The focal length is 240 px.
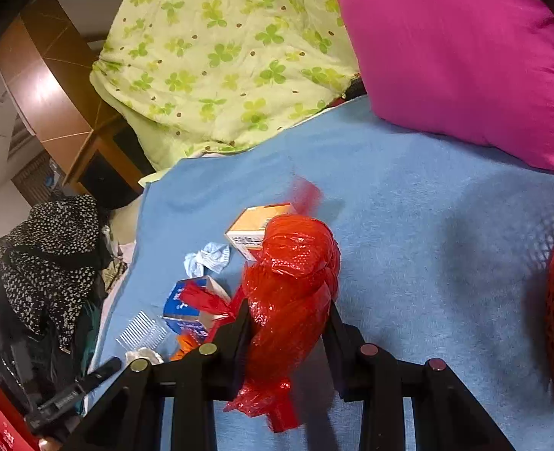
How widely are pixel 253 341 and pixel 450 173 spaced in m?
0.27

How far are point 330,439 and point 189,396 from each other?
0.14m

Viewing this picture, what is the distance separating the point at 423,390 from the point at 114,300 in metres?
0.65

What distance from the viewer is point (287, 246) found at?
11.4cm

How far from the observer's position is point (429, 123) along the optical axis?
0.833 feet

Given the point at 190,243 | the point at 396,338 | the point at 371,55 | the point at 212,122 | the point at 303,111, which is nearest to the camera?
the point at 396,338

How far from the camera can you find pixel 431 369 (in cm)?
5.6

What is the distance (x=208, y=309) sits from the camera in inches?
8.49

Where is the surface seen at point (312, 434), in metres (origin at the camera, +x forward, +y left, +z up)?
(0.121, -0.025, -0.153)

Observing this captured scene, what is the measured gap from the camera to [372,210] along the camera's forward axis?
0.24 m

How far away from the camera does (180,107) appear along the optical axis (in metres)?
0.75

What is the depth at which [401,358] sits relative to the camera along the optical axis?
13.3 centimetres

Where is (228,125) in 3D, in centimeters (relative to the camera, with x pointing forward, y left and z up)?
(73.2, 16.3, 33.9)

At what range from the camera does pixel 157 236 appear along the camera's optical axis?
57.5cm

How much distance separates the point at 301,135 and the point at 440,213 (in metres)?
0.38

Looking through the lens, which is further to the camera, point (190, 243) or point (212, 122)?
point (212, 122)

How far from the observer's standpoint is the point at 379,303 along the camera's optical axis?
0.17m

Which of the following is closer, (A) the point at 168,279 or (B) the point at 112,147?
(A) the point at 168,279

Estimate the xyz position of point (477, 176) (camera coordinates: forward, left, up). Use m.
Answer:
(0.192, -0.230, 0.063)

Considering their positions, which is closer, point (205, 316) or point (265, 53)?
point (205, 316)

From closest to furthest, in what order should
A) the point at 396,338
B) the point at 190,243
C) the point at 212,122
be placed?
1. the point at 396,338
2. the point at 190,243
3. the point at 212,122

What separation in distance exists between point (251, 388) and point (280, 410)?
2.77 inches

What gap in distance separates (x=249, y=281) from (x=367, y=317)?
11.4cm
